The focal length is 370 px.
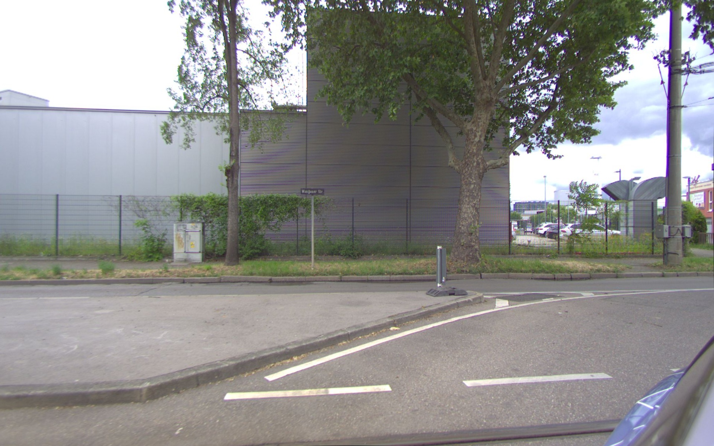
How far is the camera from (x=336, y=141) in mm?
19505

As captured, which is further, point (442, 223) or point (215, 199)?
point (442, 223)

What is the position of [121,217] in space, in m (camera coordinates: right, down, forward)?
(-11.80, -0.04, 18.88)

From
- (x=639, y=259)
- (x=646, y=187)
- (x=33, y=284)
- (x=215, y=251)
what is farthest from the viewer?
(x=646, y=187)

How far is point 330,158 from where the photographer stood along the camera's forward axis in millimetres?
19417

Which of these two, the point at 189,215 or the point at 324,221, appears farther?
the point at 324,221

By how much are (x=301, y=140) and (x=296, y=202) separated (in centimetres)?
437

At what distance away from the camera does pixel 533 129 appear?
1442cm

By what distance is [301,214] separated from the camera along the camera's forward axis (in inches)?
652

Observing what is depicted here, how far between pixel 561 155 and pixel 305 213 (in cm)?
1103

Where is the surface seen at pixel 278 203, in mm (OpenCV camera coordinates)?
(-3212, -631, 16127)

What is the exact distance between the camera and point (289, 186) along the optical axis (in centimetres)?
1925

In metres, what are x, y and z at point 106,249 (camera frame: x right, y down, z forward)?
(-10.52, 1.26, 15.79)

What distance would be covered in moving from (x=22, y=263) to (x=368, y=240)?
47.6 ft

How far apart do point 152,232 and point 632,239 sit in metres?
25.0

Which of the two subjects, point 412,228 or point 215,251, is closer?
point 215,251

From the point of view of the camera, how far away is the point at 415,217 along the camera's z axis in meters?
19.9

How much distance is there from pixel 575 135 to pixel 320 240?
1358 cm

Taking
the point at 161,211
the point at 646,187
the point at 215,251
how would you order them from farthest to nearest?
the point at 646,187, the point at 161,211, the point at 215,251

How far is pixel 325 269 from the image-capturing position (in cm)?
1222

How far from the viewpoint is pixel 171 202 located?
1579cm

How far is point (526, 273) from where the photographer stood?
12.5 m

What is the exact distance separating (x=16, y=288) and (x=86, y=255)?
5.83 meters
